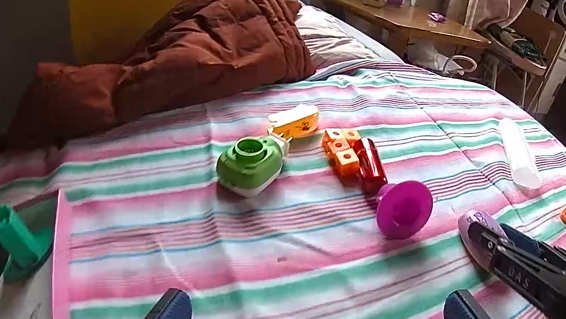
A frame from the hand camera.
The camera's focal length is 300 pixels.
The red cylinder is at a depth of 0.313 m.
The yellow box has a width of 0.038 m.
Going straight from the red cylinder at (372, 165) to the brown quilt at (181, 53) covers 0.293 m.
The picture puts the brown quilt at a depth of 0.349 m.
